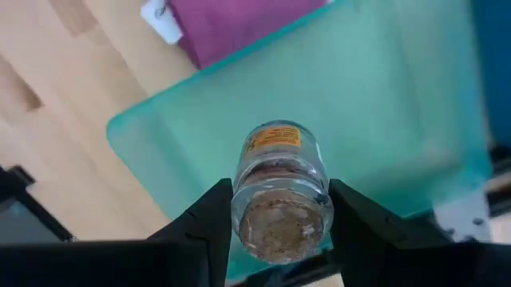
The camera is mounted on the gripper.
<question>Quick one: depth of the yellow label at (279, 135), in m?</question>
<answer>0.110</answer>
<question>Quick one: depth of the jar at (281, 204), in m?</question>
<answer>0.083</answer>
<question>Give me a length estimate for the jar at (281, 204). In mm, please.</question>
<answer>59</answer>
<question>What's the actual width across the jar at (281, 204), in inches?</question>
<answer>1.3</answer>
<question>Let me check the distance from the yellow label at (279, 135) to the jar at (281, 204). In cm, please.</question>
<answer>3.5</answer>
